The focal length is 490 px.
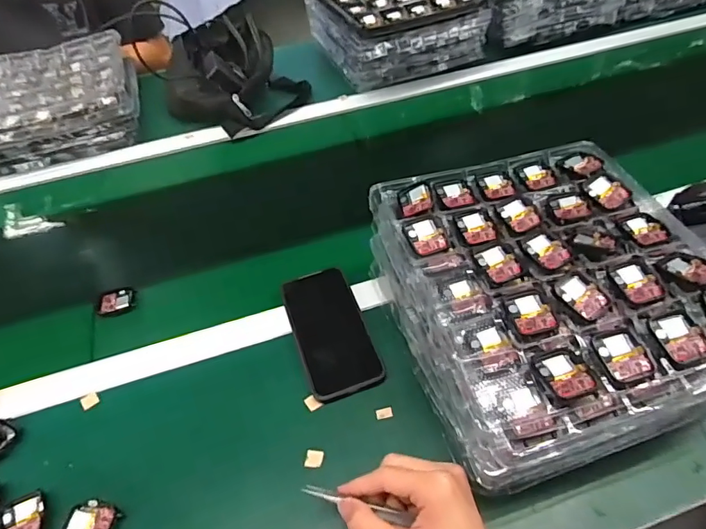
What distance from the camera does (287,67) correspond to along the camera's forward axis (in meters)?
0.973

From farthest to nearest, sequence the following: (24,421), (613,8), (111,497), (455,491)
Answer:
(613,8)
(24,421)
(111,497)
(455,491)

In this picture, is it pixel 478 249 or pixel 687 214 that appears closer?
pixel 478 249

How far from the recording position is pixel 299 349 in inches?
20.61

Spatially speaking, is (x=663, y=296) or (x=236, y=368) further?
(x=236, y=368)

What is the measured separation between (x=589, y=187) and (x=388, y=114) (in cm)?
52.6

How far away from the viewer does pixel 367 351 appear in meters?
0.507

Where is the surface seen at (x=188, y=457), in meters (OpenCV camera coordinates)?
(-0.157, 0.185, 0.470)

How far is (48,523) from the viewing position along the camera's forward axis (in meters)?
0.437

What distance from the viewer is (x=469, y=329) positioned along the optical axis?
40.4 cm

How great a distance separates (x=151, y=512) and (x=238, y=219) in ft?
1.851

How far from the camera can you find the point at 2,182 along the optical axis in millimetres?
837

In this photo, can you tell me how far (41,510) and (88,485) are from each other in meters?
0.041

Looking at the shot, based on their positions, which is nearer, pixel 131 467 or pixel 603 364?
pixel 603 364

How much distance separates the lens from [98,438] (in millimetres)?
489

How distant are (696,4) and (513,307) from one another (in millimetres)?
1091

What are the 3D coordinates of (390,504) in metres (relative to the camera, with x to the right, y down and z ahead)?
(0.031, 0.196, 0.393)

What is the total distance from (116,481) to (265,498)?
0.446 ft

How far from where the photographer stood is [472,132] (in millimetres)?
1196

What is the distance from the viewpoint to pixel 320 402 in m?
0.495

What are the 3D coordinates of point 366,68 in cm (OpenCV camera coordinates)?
(2.6, -35.0, 87.8)

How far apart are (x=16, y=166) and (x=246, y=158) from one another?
0.373 m

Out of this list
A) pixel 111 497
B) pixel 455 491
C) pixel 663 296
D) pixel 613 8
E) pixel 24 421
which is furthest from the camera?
pixel 613 8
